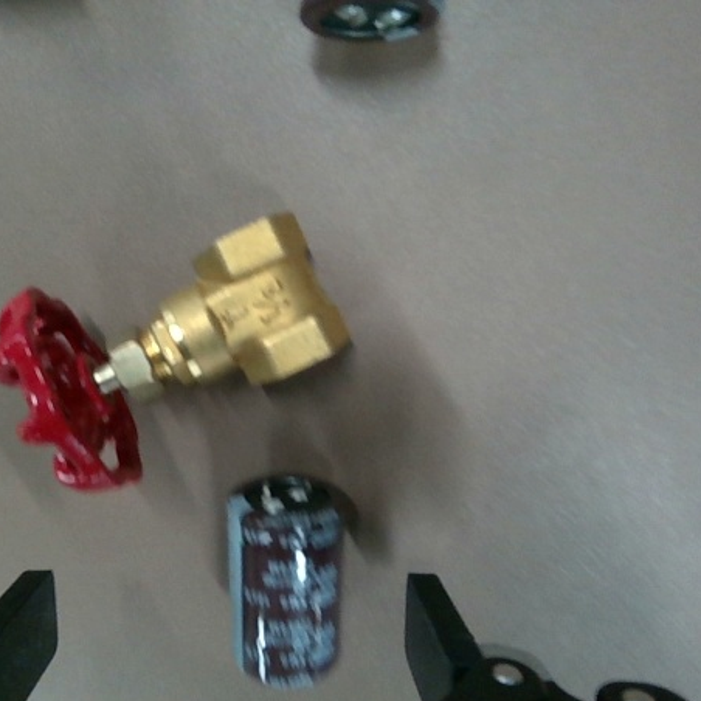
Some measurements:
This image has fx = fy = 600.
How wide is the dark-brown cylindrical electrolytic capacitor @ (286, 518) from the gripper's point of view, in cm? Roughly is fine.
3 centimeters
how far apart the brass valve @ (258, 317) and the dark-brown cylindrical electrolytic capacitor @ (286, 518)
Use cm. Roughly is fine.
5 centimeters
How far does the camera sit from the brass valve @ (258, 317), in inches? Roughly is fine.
5 inches
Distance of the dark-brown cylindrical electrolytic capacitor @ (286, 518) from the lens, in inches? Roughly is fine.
6 inches
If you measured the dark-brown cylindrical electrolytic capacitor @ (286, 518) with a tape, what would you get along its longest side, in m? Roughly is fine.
0.05 meters
